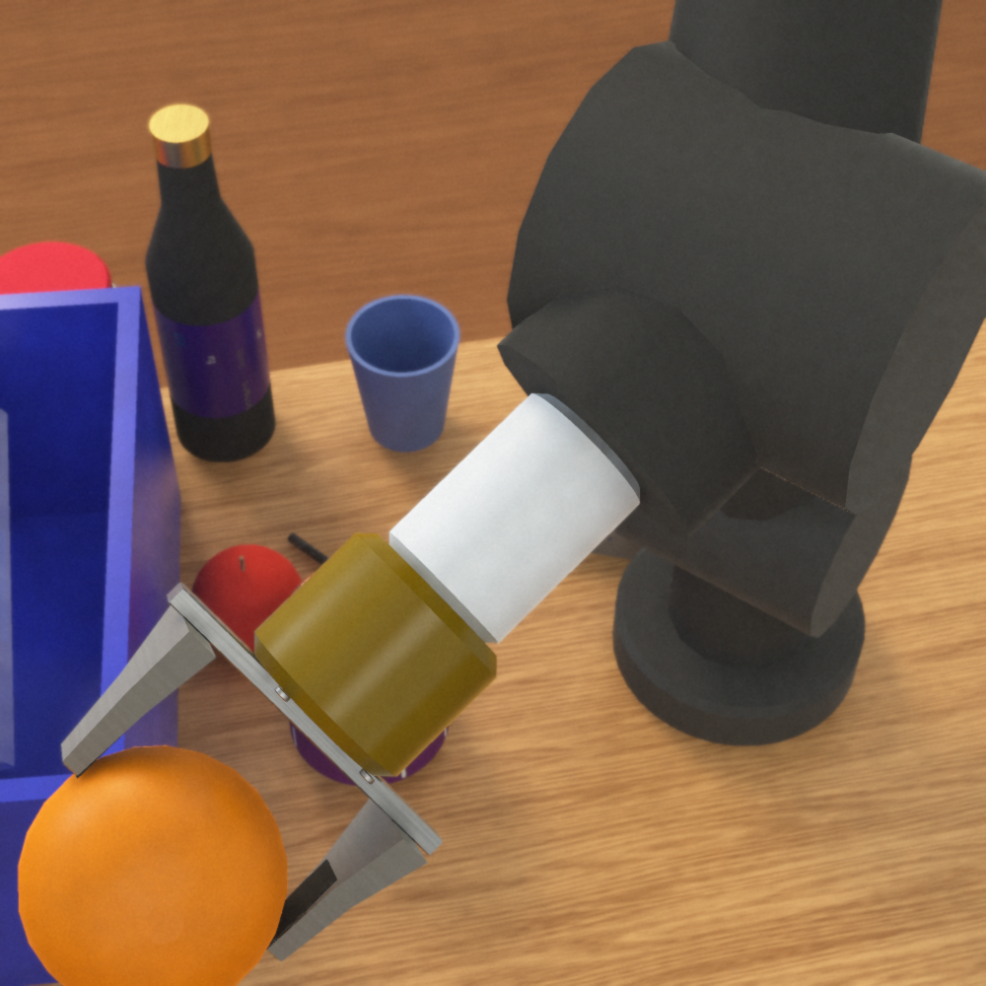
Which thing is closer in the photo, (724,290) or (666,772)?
(724,290)

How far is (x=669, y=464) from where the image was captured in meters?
0.500

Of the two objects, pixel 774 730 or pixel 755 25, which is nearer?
pixel 755 25

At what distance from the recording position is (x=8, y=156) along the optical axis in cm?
256.2

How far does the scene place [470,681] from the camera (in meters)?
0.511

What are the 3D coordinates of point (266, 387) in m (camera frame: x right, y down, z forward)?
(-0.132, -0.062, 1.079)

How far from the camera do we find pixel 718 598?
0.926 meters

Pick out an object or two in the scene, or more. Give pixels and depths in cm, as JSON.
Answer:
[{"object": "cup", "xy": [403, 347], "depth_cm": 110.3}, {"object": "bottle", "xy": [206, 299], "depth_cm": 99.4}]

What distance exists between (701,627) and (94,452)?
1.153ft

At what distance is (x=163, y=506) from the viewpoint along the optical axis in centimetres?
98.4

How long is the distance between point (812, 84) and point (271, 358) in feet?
6.057

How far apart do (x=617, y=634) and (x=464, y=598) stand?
0.489 metres

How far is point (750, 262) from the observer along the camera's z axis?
0.488 m

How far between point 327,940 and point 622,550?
28.2cm

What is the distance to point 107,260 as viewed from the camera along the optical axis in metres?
2.429

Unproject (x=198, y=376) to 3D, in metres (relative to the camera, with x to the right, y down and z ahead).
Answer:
(-0.166, -0.066, 1.040)

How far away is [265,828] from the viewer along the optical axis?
0.506m

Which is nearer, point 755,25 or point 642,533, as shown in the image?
point 755,25
